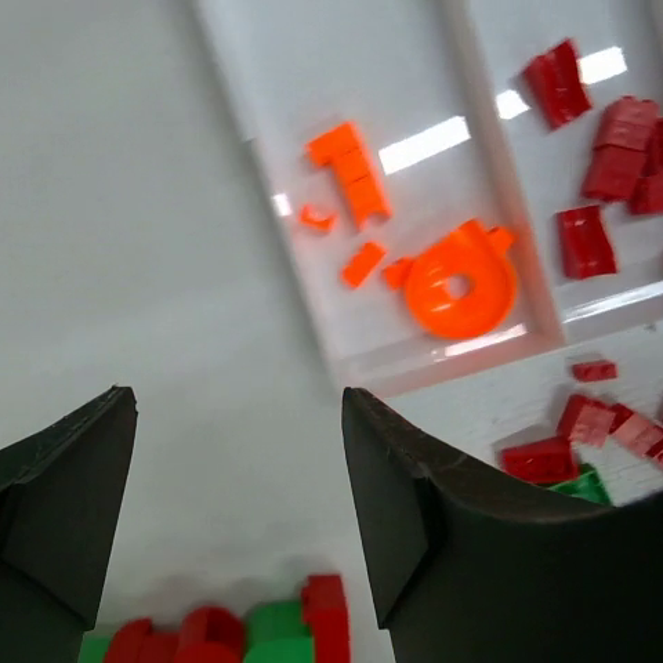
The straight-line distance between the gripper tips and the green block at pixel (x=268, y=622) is 20 cm.
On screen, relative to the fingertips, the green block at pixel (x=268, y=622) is lower.
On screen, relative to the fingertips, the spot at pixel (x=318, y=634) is lower.
